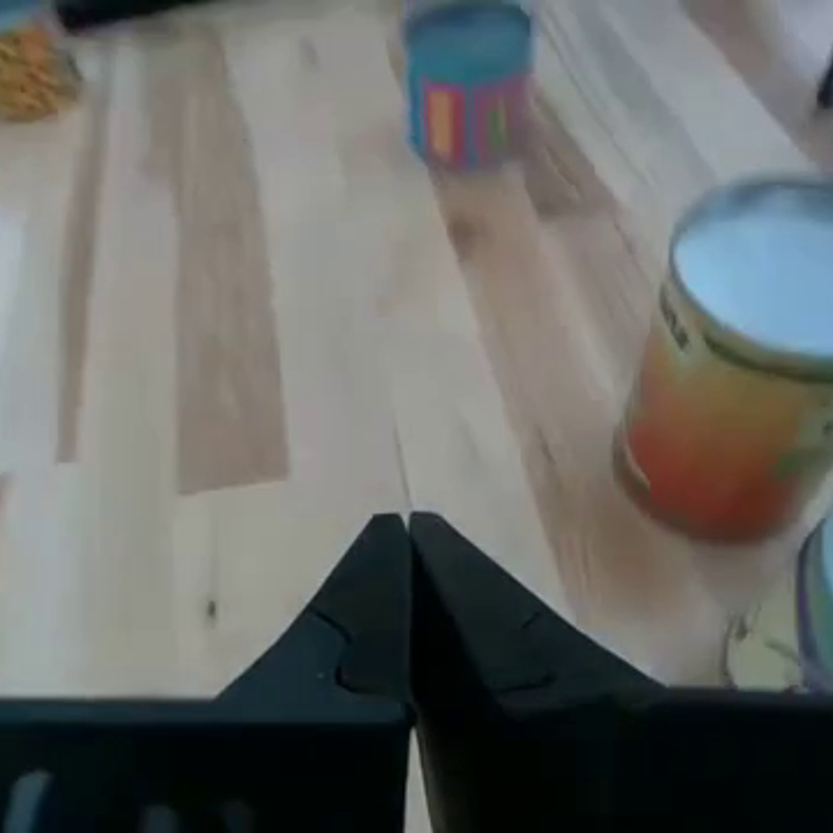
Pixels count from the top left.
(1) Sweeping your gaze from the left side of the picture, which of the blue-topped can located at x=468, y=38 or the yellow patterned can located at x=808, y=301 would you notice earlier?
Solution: the blue-topped can
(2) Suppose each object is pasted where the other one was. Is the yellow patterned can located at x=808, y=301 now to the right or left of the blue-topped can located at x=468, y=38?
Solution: left
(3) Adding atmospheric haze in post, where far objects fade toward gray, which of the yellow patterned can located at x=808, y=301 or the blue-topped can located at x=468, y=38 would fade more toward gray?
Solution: the blue-topped can
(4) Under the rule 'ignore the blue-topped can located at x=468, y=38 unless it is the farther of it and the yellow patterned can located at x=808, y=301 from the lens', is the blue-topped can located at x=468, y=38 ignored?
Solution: no
